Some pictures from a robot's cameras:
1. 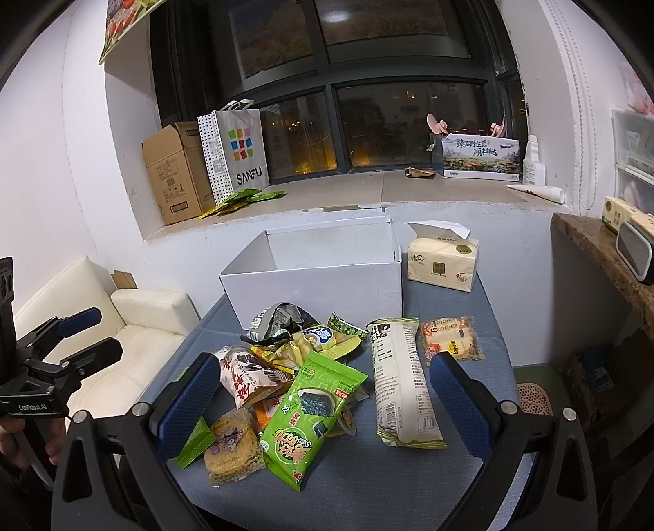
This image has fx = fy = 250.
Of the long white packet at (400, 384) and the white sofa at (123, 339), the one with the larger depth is the white sofa.
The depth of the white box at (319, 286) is 36.3 cm.
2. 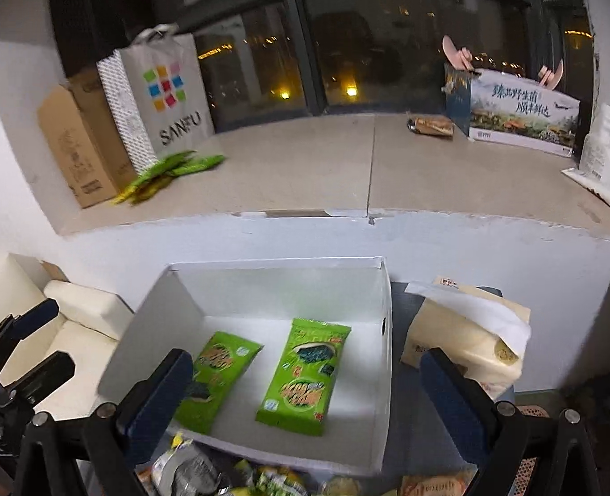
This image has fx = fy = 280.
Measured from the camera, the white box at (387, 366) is 18.8 cm away.
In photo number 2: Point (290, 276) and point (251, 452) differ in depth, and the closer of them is point (251, 452).
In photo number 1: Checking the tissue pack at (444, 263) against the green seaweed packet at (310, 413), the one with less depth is the green seaweed packet.
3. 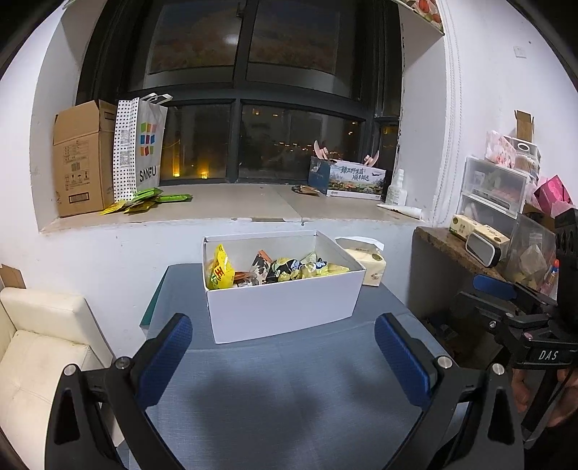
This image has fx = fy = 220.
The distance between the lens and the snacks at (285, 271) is 46.7 cm.
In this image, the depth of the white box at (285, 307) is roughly 36.3 cm.
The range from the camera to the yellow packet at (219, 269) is 32.7 cm.
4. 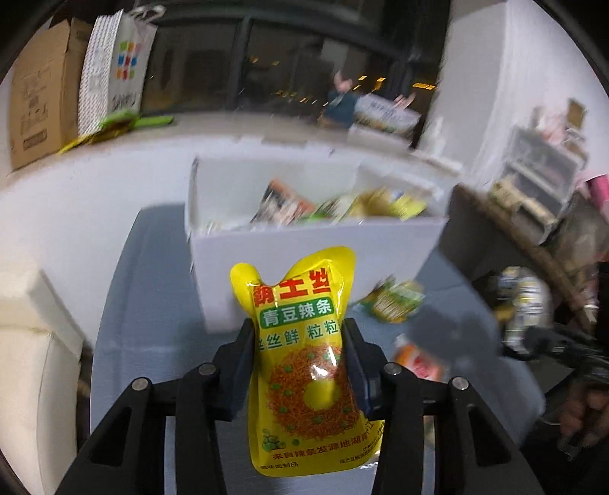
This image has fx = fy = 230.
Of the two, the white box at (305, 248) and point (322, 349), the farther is the white box at (305, 248).
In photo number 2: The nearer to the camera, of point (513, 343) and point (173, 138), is point (513, 343).
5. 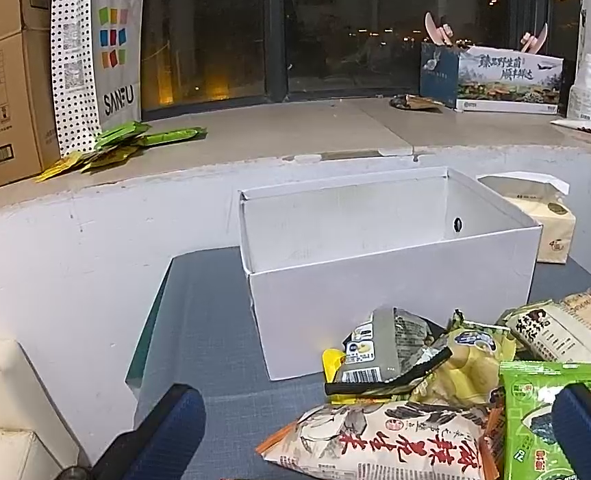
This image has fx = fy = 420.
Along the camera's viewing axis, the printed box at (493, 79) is 85.2 cm out.
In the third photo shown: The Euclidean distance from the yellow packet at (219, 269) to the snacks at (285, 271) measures 17.3 cm.
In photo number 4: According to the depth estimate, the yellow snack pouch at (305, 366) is 10.1 cm from the camera.
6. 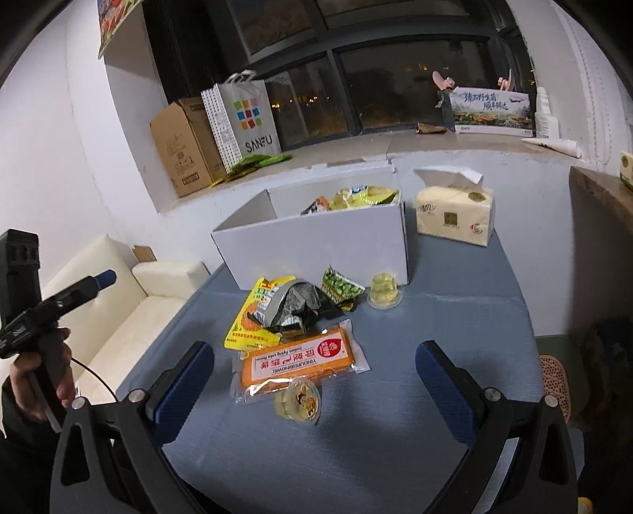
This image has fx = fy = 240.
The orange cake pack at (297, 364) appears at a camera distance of 24.9 cm.
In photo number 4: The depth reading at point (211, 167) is 29.7 cm.
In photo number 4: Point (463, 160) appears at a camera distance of 61.0 cm.
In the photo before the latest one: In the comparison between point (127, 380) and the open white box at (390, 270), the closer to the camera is the open white box at (390, 270).
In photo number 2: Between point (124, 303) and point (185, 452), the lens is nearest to point (185, 452).
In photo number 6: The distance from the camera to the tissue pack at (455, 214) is 33.0 cm.
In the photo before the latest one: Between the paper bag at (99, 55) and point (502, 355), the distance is 89.3 cm.
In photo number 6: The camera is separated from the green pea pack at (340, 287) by 30.3 cm.
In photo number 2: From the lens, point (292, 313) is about 35.9 cm away.
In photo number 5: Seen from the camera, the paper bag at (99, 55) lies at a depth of 76.3 cm.
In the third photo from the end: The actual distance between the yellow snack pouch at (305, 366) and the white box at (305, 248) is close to 10.7 cm.
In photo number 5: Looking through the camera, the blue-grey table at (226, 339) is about 44.7 cm away.
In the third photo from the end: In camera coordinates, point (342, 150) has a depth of 43.7 cm.
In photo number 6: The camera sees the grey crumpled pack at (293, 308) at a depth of 27.0 cm.
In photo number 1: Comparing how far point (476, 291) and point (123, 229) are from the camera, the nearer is point (476, 291).
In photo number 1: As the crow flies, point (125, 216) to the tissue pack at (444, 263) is 113.3 cm.
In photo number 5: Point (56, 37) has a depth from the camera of 67.8 cm.
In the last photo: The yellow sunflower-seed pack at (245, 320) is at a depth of 32.7 cm.
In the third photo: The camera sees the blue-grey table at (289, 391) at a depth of 28.6 cm.
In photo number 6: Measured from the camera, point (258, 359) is 26.7 cm away.
